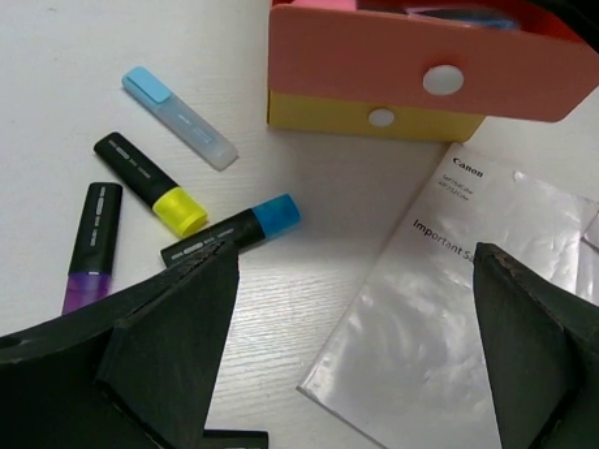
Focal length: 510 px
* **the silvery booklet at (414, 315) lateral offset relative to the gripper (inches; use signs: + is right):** +1.5
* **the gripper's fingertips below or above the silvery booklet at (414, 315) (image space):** above
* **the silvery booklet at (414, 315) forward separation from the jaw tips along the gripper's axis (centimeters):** 9.7
